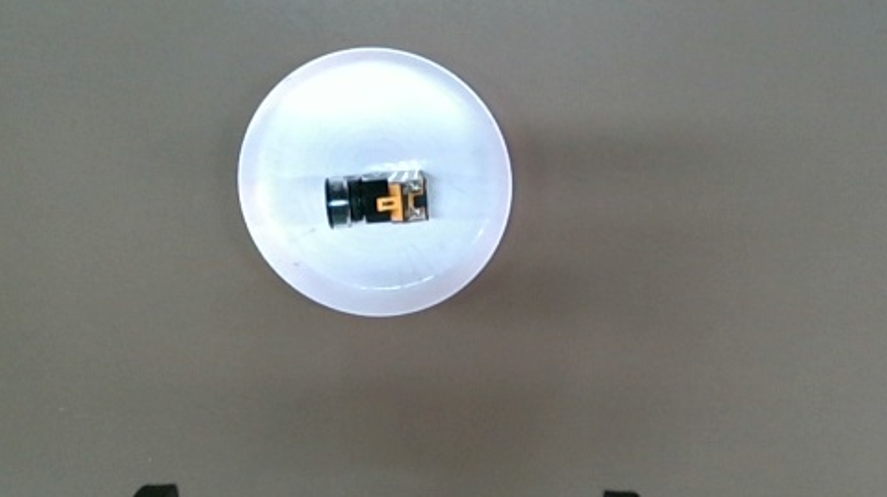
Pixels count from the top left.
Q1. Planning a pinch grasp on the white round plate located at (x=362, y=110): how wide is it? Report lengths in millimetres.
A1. Best guess: 185 mm.

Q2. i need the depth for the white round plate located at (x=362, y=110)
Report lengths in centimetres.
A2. Roughly 49 cm from the viewpoint.

